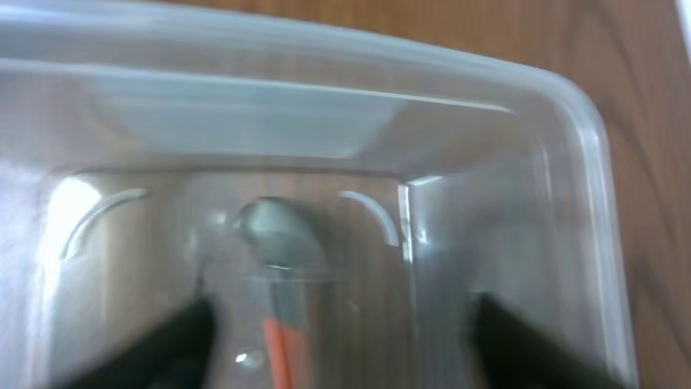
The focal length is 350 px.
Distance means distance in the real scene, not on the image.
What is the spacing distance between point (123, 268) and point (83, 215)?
27 mm

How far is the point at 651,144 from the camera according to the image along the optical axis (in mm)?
234

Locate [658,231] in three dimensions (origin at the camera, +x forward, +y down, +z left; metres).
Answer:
(0.227, 0.025, -0.206)

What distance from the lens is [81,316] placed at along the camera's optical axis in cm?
13.9

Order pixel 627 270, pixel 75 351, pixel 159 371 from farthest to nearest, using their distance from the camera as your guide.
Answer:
pixel 627 270, pixel 75 351, pixel 159 371

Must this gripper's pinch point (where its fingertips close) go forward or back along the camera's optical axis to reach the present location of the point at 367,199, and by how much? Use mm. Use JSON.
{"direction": "forward", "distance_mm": 79}

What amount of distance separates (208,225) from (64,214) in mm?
57

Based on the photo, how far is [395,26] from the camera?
0.630 ft

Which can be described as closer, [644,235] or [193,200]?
[193,200]

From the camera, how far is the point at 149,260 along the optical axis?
0.148 meters

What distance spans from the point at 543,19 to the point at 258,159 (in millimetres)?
200

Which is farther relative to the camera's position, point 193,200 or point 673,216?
point 673,216

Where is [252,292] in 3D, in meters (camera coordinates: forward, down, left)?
(0.154, 0.044, 0.040)

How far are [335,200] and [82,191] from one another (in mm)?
108

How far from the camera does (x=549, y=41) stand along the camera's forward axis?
8.64 inches

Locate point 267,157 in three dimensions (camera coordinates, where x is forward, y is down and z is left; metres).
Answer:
(0.166, -0.017, 0.035)

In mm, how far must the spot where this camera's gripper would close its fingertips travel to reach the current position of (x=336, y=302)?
69

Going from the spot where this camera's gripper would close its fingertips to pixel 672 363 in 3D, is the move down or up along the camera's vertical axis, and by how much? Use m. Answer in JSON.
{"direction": "down", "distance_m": 0.072}

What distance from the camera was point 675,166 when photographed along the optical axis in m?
0.237

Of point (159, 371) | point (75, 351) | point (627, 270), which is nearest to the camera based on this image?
point (159, 371)

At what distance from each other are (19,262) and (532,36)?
287mm

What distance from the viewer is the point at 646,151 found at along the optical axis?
0.231 m

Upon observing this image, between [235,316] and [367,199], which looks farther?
[367,199]

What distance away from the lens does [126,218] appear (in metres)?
0.148

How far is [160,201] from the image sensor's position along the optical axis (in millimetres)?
152

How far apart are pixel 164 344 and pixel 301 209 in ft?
0.333

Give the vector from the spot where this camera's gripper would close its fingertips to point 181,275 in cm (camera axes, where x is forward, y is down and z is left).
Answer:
(5.5, 0.0, 6.9)
